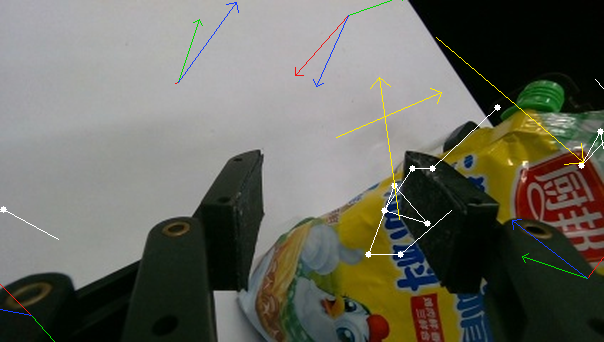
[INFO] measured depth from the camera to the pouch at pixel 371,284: 14.3 cm.
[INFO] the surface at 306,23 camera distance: 37.7 cm.
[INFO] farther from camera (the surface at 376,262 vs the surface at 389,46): The surface at 389,46.
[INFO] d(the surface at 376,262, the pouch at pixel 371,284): 1.0 cm.
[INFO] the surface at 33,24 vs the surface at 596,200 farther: The surface at 33,24.
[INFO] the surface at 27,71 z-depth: 19.0 cm.
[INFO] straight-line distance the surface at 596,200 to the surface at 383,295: 8.6 cm.
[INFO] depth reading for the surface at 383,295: 13.9 cm.
